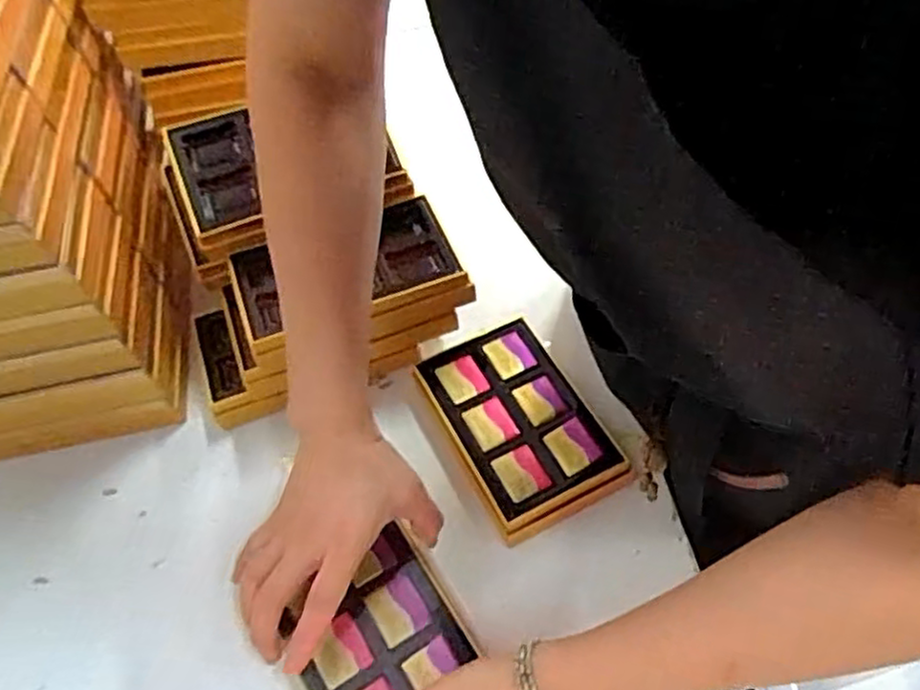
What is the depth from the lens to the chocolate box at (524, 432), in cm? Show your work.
Opposite edges: (474, 336), (572, 514)
True size parallel to the image plane ≈ 15.4 cm
Size in pixels = √((572 - 474)² + (514 - 336)²) = 203 px
Focal length ≈ 720 px
Depth = focal length × true size / size in pixels = 720 × 15.4 / 203 = 54.6 cm
